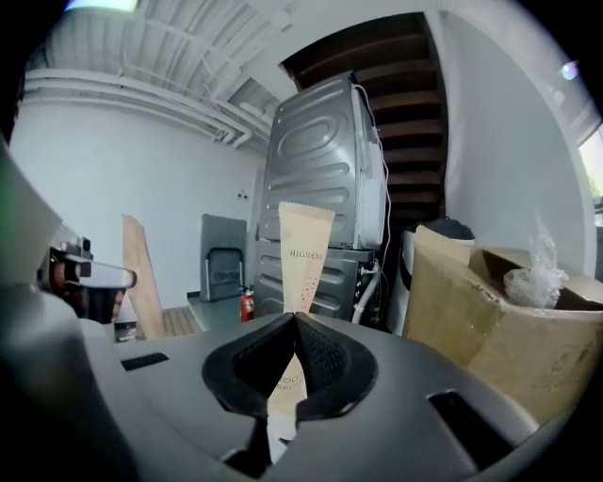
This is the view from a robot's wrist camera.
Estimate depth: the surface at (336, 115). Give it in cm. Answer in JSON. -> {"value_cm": 45.7}
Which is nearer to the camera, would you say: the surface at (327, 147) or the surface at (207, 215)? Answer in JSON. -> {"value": "surface at (327, 147)"}
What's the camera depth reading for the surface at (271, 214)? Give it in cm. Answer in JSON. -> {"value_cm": 64.4}
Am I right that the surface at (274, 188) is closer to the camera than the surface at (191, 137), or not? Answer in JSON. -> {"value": true}
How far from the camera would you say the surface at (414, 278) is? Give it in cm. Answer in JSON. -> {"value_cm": 37.3}
